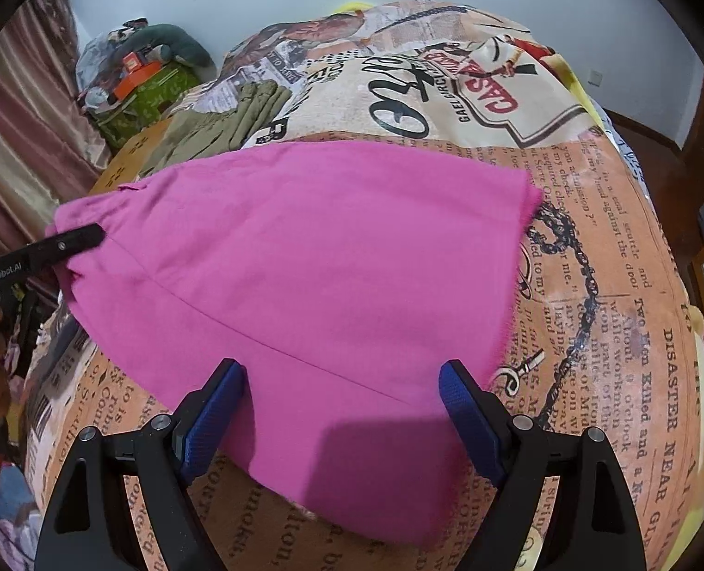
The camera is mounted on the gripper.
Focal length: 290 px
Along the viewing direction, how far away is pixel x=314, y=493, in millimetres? The estimated depth of pixel x=314, y=493 from the camera is 83 millimetres.
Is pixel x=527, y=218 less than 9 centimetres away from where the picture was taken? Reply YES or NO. NO
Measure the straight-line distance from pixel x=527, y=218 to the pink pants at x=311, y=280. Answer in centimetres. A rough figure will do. distance from pixel x=527, y=218 to the pink pants at x=311, y=280 is roughly 16 centimetres
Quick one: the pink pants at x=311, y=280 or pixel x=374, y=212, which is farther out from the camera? From the camera's viewpoint, the farther of pixel x=374, y=212 and the pink pants at x=311, y=280 is pixel x=374, y=212.
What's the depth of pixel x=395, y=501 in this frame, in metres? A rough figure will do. The distance between the lens and pixel x=395, y=501 is 0.08 metres.
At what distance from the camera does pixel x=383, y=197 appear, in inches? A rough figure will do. Pixel x=383, y=197 sits 7 inches from the camera.
